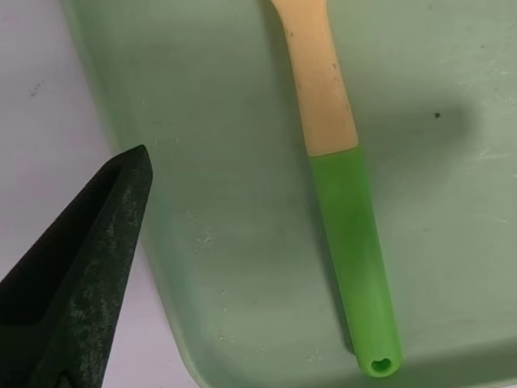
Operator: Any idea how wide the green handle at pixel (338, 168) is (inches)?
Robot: 0.5 inches
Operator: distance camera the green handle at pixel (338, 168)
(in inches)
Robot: 5.5 inches
